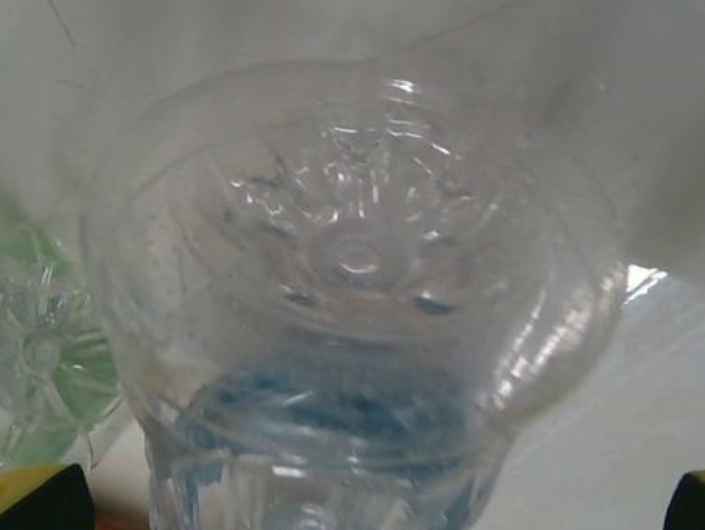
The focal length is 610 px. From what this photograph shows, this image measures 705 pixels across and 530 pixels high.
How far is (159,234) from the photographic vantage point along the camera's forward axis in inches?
5.80

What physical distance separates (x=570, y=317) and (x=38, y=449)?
0.416 ft

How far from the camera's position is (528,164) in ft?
0.378

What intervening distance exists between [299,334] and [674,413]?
0.085 meters

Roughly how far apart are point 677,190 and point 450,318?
5.1 cm

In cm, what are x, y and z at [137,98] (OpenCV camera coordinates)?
(-4.7, -3.6, 13.6)

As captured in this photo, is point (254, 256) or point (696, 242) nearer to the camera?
point (696, 242)

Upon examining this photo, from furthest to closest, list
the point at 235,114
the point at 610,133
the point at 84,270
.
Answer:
the point at 84,270 > the point at 235,114 > the point at 610,133

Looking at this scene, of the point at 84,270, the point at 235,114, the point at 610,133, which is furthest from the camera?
the point at 84,270

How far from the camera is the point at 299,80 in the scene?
0.122 meters

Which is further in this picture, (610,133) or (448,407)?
(448,407)

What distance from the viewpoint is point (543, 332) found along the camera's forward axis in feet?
0.428

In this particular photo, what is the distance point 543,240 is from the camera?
121 mm

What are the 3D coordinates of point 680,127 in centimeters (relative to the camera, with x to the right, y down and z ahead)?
(5.7, -2.4, 10.4)

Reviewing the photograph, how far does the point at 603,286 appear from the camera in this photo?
0.122 meters

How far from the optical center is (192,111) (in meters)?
0.133

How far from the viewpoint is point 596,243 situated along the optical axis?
118mm

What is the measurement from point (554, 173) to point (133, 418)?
14.5 cm

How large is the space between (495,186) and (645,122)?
2.9 cm

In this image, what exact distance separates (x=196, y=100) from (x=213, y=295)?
0.044m

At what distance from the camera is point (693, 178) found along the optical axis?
10.7cm

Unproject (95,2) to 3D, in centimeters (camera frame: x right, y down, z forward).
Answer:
(-5.3, -5.4, 12.8)

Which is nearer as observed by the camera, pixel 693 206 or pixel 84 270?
pixel 693 206
